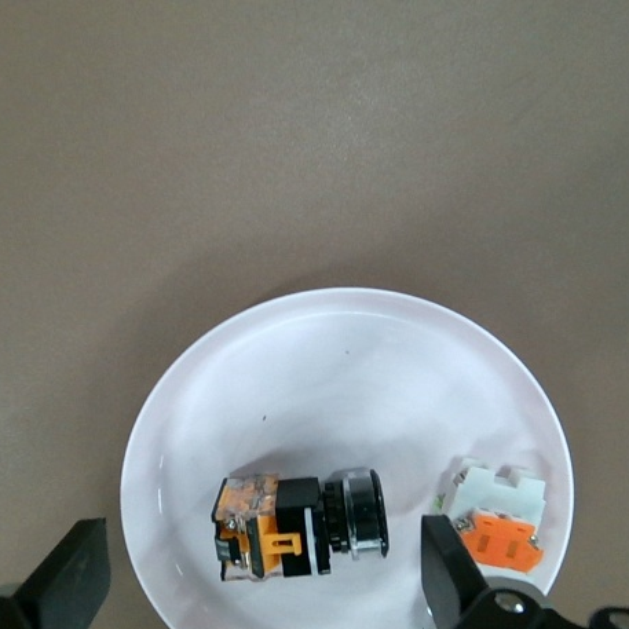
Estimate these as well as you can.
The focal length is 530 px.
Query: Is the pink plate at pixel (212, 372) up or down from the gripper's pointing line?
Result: Up
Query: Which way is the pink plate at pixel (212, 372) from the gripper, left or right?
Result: Left
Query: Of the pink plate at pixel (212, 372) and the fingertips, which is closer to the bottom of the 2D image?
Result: The fingertips
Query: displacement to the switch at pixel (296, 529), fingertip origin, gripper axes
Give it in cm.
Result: 1.0 centimetres right / 1.9 centimetres down / 3.6 centimetres forward
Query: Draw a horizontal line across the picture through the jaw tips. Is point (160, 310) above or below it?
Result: Above
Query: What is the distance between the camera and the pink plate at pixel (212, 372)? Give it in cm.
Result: 22.1 centimetres
